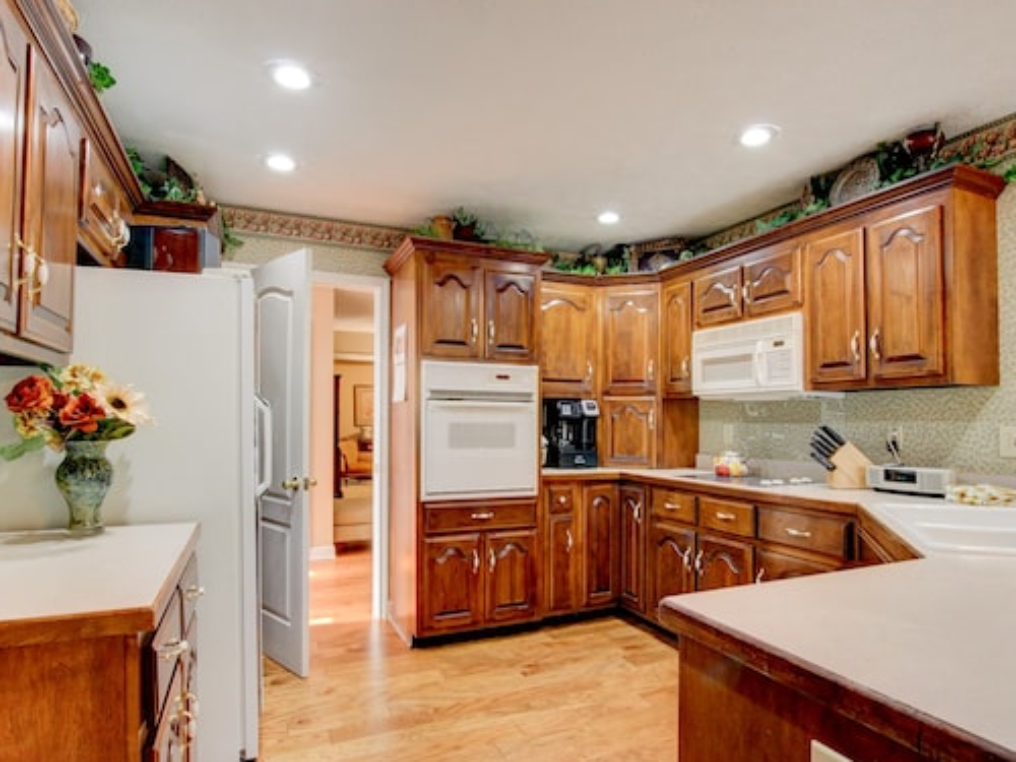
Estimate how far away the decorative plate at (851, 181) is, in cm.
276.0
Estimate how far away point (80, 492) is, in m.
1.619
